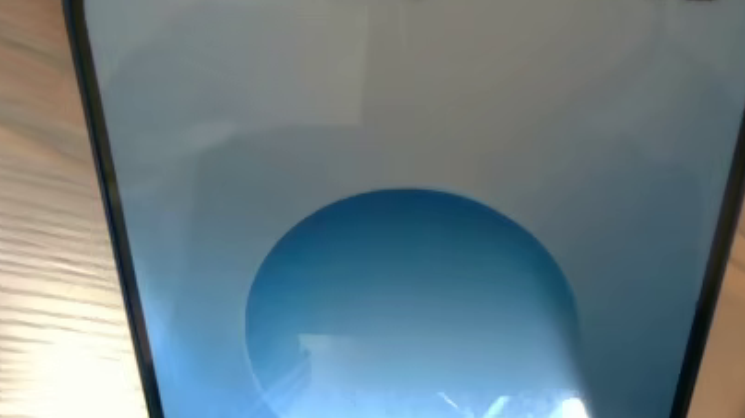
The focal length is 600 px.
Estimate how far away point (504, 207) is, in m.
0.071
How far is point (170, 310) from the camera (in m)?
0.078
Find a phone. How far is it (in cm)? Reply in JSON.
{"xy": [425, 111], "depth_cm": 6.7}
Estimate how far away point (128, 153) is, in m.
0.070
